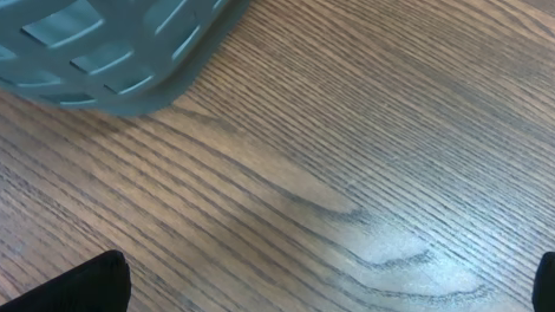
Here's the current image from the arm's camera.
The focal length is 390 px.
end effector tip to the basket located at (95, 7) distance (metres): 0.101
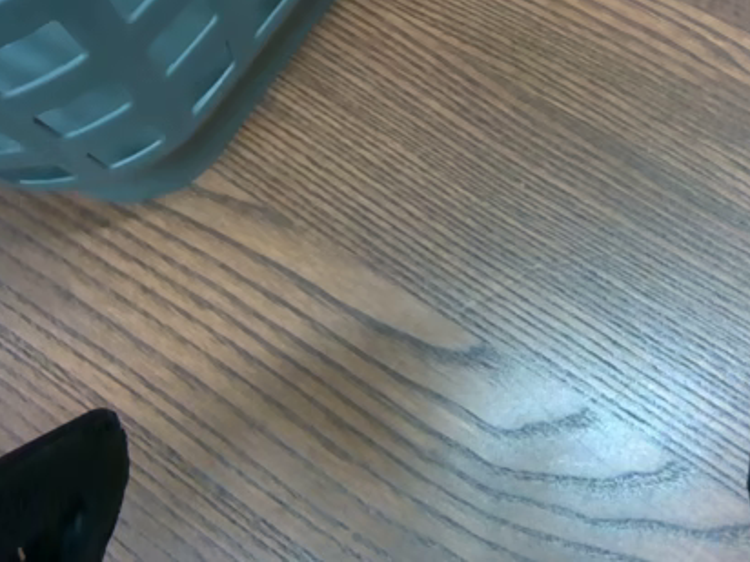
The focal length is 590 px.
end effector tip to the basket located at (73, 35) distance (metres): 0.101
